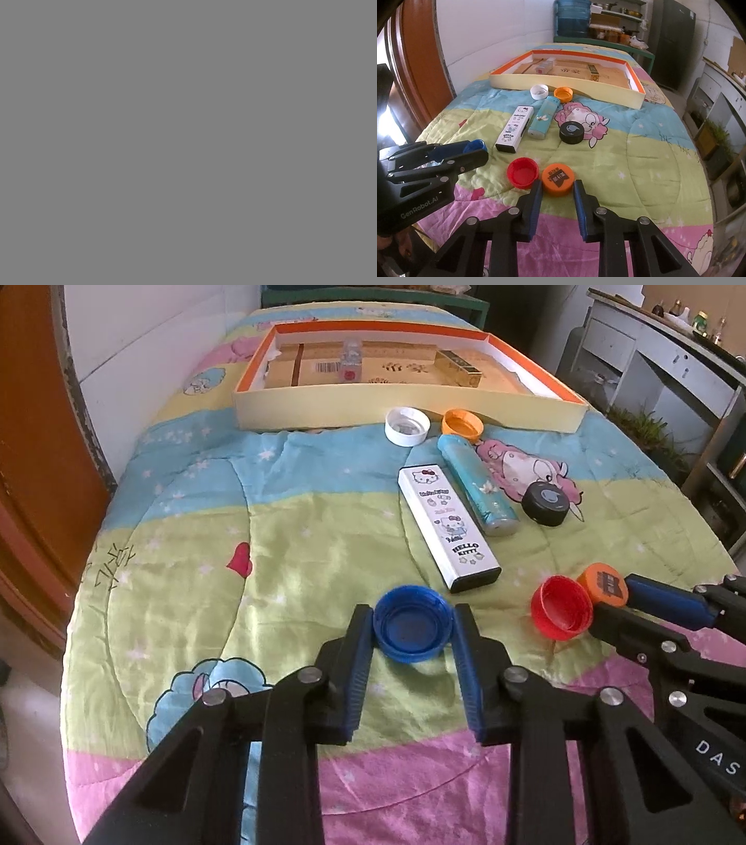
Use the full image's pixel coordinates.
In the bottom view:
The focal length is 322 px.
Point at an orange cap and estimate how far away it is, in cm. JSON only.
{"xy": [461, 425], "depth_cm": 23.3}
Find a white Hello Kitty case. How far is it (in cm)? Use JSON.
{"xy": [447, 526], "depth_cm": 15.6}
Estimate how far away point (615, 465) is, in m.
0.256
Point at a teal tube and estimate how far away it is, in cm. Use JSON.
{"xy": [478, 491], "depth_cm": 17.5}
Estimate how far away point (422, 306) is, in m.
0.697
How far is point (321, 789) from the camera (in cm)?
8.0
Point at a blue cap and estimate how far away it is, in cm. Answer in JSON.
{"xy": [411, 628], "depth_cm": 12.2}
